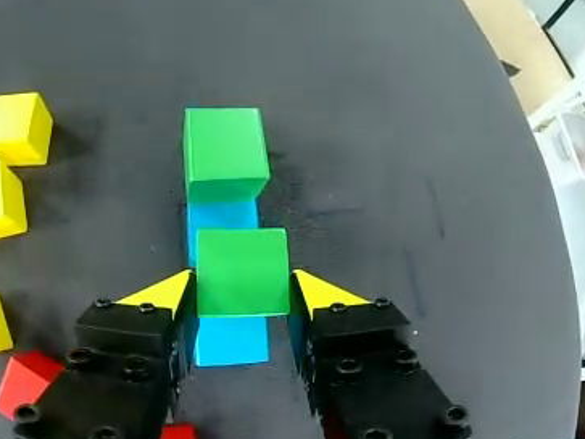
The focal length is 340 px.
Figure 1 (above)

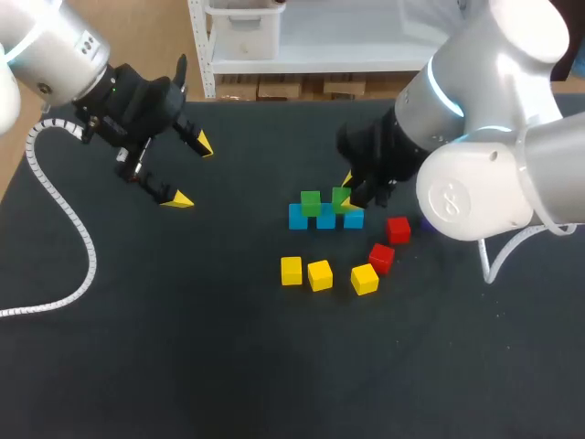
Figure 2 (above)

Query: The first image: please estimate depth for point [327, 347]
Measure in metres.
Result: Estimated at 0.082 m.
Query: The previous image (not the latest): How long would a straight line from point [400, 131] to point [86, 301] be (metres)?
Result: Roughly 0.220 m in a straight line.
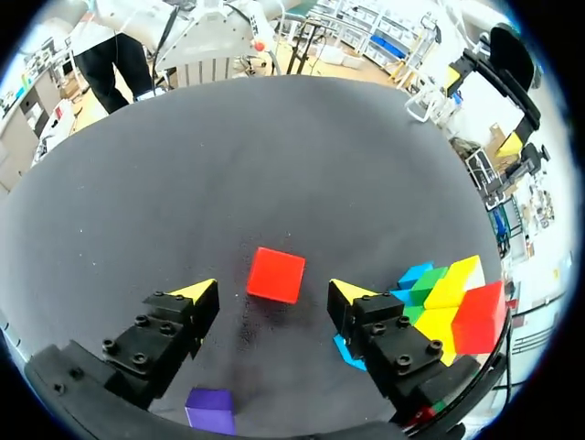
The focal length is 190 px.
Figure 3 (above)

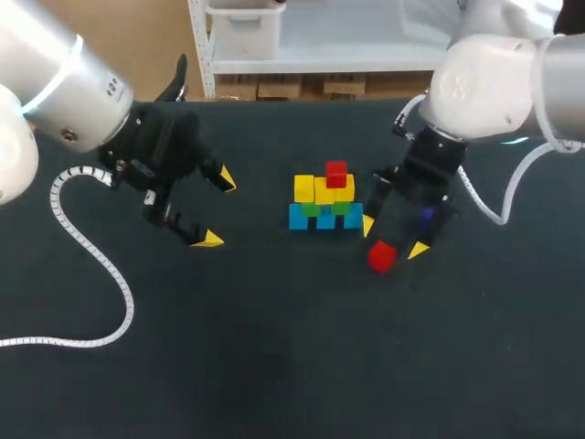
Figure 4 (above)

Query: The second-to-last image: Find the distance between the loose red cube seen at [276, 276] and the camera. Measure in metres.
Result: That's 0.110 m.
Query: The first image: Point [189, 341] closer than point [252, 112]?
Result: yes
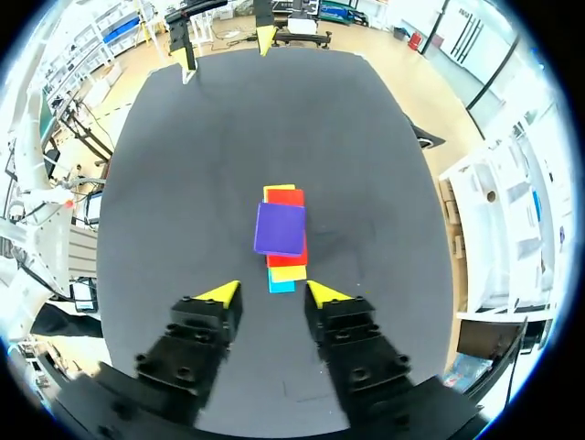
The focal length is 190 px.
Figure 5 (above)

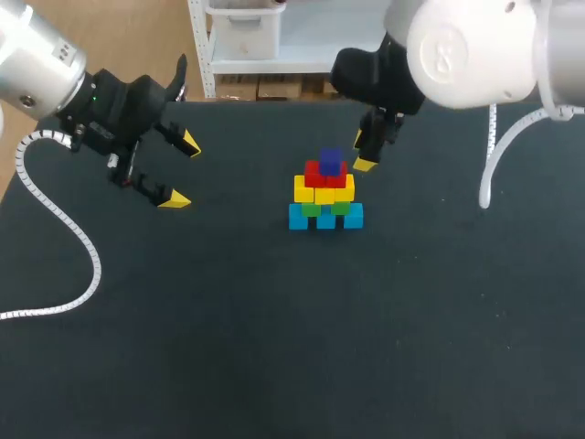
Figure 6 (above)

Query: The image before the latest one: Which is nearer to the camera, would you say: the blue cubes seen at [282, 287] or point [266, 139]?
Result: I'd say the blue cubes seen at [282, 287].
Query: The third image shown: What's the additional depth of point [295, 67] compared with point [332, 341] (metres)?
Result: Looks like 1.533 m.
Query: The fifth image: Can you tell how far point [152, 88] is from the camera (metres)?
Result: Roughly 0.359 m.
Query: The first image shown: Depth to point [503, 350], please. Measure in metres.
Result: 0.203 m or so.
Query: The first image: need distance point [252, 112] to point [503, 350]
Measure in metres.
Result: Roughly 0.237 m.
